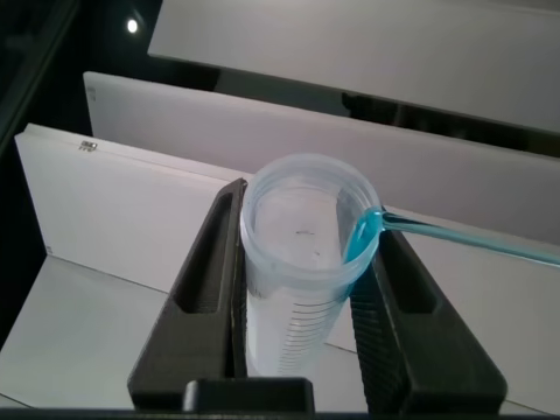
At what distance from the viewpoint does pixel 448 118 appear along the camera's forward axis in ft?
4.57

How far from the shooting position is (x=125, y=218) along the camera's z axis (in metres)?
1.04

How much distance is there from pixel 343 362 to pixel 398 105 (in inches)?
36.62

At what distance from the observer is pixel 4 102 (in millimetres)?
2281

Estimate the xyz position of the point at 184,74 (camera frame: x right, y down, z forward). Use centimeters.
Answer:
(-41.2, -58.8, 160.1)

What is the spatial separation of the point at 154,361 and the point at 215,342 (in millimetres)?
12

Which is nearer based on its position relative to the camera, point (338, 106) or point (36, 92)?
point (338, 106)

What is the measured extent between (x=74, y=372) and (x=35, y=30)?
223.0cm

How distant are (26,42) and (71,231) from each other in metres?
1.87

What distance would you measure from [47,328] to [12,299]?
5.759 feet

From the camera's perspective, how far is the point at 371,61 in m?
1.40

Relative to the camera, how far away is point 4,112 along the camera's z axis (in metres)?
2.27

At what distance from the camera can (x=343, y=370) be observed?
38.50 inches

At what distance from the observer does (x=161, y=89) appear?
1.11 metres

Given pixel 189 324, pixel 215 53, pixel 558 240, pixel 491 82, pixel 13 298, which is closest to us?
pixel 189 324

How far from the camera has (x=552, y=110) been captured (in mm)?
1315

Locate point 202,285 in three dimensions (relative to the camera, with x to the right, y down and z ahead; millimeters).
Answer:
(-18, 18, 88)

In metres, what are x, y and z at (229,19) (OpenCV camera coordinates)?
(-0.204, -0.761, 1.484)

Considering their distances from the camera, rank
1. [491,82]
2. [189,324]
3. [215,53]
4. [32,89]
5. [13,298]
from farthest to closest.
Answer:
1. [13,298]
2. [32,89]
3. [215,53]
4. [491,82]
5. [189,324]

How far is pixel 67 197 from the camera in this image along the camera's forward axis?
42.41 inches

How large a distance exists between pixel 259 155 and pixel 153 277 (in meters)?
0.50

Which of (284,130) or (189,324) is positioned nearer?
(189,324)

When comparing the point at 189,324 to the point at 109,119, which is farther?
the point at 109,119
